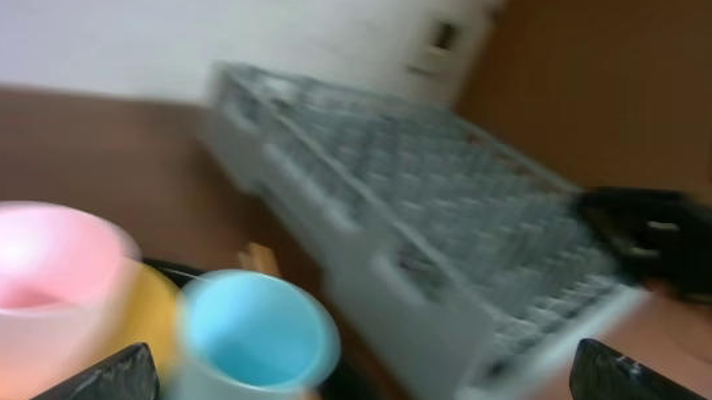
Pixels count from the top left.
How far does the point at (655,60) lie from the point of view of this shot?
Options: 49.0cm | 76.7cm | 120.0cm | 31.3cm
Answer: 76.7cm
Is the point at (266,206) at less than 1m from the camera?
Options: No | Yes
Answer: Yes
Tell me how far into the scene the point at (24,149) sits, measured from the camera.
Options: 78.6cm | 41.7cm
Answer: 41.7cm
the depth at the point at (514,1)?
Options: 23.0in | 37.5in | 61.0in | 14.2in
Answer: 37.5in
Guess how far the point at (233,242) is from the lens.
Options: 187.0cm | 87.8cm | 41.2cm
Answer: 41.2cm
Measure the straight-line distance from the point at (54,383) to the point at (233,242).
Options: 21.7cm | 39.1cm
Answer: 21.7cm
